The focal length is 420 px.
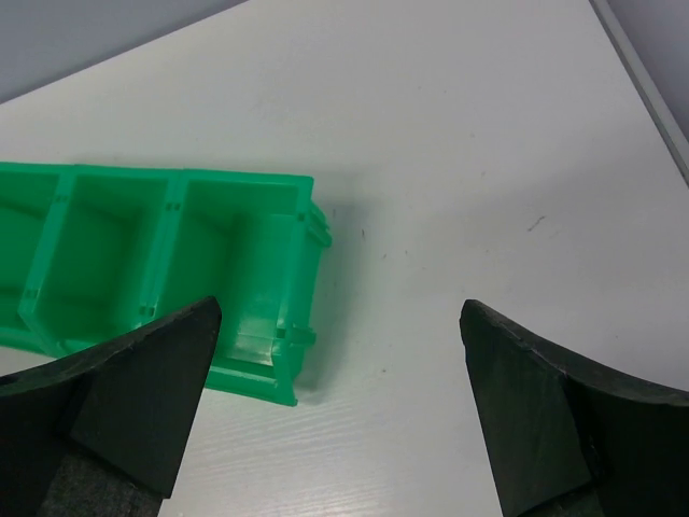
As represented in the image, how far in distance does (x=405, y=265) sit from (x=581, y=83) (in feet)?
0.745

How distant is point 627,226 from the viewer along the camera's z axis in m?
0.338

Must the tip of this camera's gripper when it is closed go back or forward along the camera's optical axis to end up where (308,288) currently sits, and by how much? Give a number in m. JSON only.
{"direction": "forward", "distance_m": 0.212}

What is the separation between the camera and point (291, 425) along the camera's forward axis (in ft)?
1.184

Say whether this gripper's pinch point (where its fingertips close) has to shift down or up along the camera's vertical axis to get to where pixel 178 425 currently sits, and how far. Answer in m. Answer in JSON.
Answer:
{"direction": "down", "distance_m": 0.029}

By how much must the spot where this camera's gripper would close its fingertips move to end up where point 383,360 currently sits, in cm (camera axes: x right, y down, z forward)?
(3.1, 6.9, 20.7)

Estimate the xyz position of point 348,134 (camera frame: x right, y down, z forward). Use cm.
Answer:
(-0.5, -12.0, 41.5)

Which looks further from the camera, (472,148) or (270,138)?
(270,138)

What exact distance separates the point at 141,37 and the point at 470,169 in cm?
43.0

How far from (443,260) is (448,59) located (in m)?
0.200

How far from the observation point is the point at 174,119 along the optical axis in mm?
470

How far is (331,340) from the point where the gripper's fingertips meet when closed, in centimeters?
22.9

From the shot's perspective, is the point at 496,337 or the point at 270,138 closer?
the point at 496,337

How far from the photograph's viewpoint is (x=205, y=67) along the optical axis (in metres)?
0.478

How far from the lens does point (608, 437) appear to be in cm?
6.2

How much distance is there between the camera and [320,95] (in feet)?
1.422

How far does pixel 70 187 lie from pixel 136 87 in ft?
0.594

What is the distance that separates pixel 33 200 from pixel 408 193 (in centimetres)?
40.2

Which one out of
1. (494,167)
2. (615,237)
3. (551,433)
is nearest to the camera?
(551,433)

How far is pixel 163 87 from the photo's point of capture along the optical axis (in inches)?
19.11

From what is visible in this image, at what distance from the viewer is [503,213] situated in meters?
0.363

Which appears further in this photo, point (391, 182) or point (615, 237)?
point (391, 182)

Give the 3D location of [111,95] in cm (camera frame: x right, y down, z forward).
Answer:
(-28.9, -19.2, 50.1)

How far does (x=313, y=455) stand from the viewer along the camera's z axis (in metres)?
0.351

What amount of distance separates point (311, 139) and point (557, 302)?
270 millimetres

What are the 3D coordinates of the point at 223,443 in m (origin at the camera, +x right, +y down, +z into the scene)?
(-0.114, 0.165, 0.371)

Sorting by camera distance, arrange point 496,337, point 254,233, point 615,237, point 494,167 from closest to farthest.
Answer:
point 496,337
point 615,237
point 494,167
point 254,233
